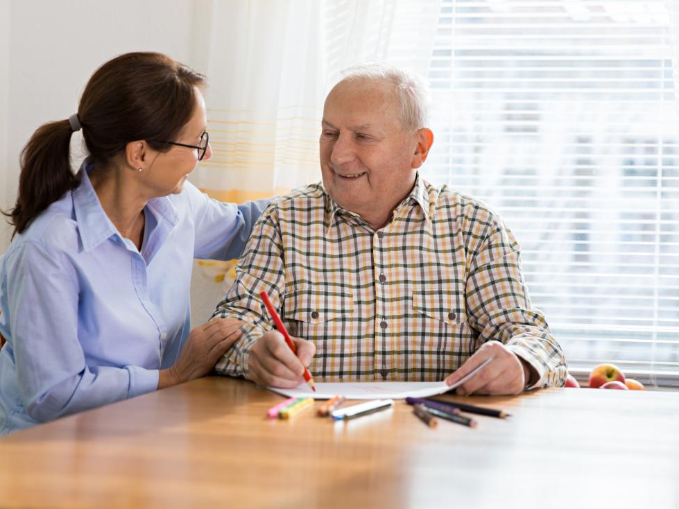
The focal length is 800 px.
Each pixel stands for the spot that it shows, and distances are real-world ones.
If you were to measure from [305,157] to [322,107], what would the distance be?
166mm

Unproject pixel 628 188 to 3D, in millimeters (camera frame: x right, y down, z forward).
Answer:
(945, -215, 2608)

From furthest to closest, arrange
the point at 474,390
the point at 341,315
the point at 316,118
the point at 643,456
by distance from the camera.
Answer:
the point at 316,118
the point at 341,315
the point at 474,390
the point at 643,456

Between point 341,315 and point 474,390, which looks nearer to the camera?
point 474,390

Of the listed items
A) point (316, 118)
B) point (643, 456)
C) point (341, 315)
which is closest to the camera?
point (643, 456)

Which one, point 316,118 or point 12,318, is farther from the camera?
point 316,118

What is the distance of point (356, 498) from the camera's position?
90 centimetres

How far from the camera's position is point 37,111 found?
270cm

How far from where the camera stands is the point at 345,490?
92 cm

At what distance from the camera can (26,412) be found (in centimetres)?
168

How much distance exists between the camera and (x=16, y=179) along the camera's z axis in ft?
8.89

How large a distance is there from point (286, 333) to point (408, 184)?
2.08ft

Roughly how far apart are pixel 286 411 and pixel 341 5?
5.43 ft

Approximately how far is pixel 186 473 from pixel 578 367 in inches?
75.9

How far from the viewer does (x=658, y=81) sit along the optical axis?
2.59 meters

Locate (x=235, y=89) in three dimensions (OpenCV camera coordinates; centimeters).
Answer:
(-33, -53, 255)

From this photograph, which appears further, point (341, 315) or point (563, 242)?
point (563, 242)

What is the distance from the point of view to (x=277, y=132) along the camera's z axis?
2550 mm

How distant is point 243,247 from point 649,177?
4.43 ft

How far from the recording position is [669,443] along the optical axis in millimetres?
1206

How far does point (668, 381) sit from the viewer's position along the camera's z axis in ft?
8.40

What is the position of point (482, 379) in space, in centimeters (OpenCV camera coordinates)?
(27, 24, 150)

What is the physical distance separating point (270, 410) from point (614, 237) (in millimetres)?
1678
